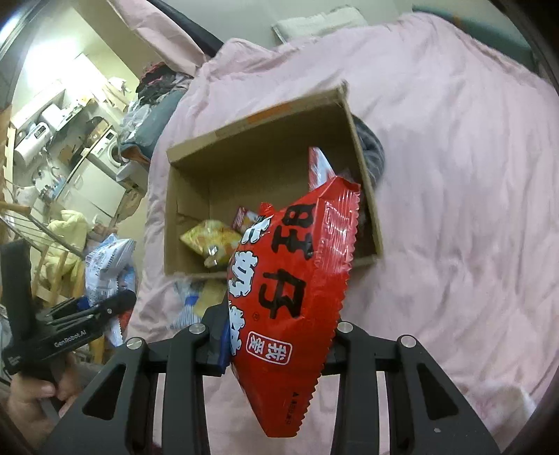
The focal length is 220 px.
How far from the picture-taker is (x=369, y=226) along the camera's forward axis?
0.243m

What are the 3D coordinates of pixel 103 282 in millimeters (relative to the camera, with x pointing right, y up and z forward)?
(-158, -47, 155)

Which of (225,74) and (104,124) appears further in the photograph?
(104,124)

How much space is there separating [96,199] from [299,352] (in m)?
2.791

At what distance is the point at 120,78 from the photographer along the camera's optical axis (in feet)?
6.054

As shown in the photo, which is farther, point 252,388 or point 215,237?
point 215,237

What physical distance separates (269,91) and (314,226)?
0.766m

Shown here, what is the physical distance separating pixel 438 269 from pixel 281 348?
0.776ft

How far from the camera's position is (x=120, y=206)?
2207 mm

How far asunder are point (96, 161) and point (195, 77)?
7.076 ft

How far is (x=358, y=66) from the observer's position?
0.477m

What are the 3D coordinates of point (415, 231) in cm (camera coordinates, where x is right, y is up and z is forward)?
(18.6, 0.1, 23.2)

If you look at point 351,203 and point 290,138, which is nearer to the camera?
point 351,203

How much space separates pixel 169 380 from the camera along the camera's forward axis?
0.167 ft

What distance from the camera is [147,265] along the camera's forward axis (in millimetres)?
452

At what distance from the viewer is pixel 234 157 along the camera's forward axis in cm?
31.8

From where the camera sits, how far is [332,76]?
0.495 metres

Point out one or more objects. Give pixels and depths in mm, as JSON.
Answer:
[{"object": "small red packet", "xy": [244, 219], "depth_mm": 333}, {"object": "yellow snack packet", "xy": [209, 242], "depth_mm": 298}]
